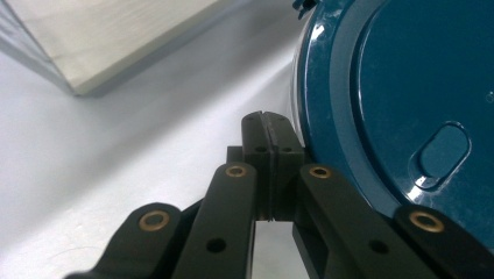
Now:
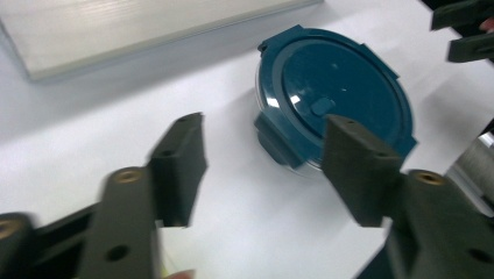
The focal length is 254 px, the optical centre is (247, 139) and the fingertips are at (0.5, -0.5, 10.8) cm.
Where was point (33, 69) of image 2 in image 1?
[75, 79]
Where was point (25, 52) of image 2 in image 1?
[55, 52]
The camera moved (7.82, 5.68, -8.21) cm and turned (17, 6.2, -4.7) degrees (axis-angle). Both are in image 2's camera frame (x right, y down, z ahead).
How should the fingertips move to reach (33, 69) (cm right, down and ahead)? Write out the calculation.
Match in image 1: (75, 79)
Lens distortion: small
Without the rotation = (75, 79) rotated by (-17, -6.2, 4.7) degrees = (41, 138)
Disparity in y = 138 - 69 = 69 px
Pixels from centre = 138 - 139 = -1 px
Depth = (focal length * move down - pixels from centre * move ahead) / disparity = (254 * 5.68 - (-1) * (-8.21)) / 69 = (1442.72 - 8.21) / 69 = 1434.51 / 69 = 20.8 cm
Right of the camera ~ -17.8 cm
Down from the camera ~ -5.8 cm
From the fingertips = (right, down, depth) - fingertips = (-17.8, -5.8, 20.8) - (0.5, -0.5, 10.8) = (-18.3, -5.3, 10.0) cm
Between the fingers? no
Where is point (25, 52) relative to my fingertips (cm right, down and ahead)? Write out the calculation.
Match in image 1: (55, 52)
Lens distortion: small
Without the rotation = (55, 52) rotated by (-17, -6.2, 4.7) degrees = (28, 110)
Disparity in y = 110 - 52 = 58 px
Pixels from centre = 110 - 139 = -29 px
Depth = (focal length * move down - pixels from centre * move ahead) / disparity = (254 * 5.68 - (-29) * (-8.21)) / 58 = (1442.72 - 238.09) / 58 = 1204.63 / 58 = 20.8 cm
Right of the camera ~ -18.4 cm
Down from the camera ~ -7.2 cm
From the fingertips = (right, down, depth) - fingertips = (-18.4, -7.2, 20.8) - (0.5, -0.5, 10.8) = (-18.9, -6.7, 10.0) cm
Between the fingers? no
